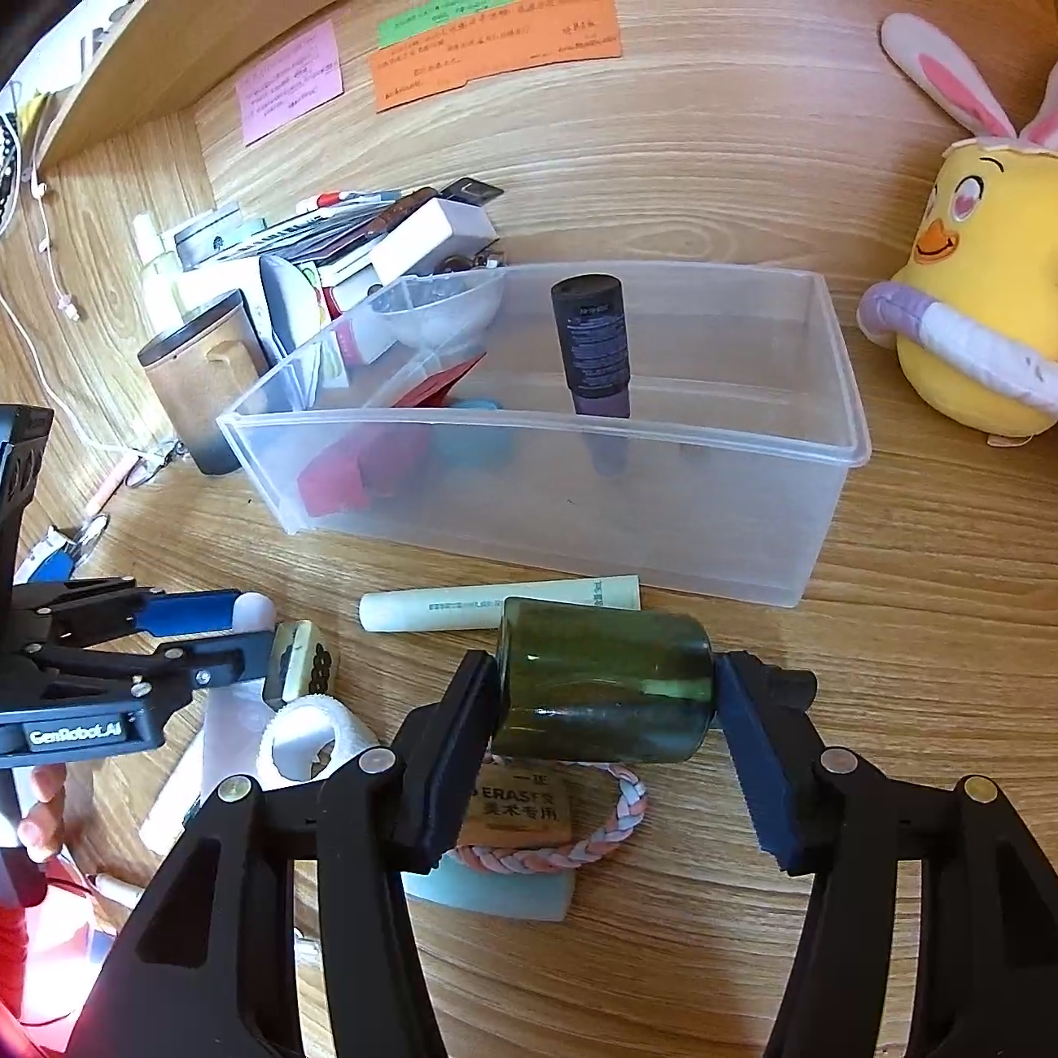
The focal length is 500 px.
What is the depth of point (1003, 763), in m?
0.116
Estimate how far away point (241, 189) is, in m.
0.330
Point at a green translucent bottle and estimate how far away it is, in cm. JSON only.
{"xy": [592, 681], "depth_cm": 10.9}
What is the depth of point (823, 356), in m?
0.178
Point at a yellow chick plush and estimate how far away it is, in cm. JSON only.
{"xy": [1003, 303], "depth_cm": 15.2}
